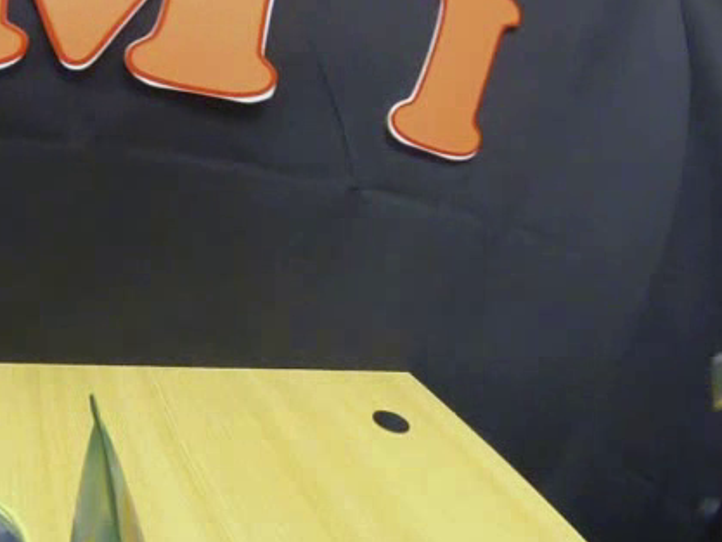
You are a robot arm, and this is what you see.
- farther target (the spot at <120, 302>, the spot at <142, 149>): The spot at <120, 302>.
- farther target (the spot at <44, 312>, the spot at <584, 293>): The spot at <584, 293>.
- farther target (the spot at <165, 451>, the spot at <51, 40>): The spot at <165, 451>.
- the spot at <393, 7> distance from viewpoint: 593 mm.
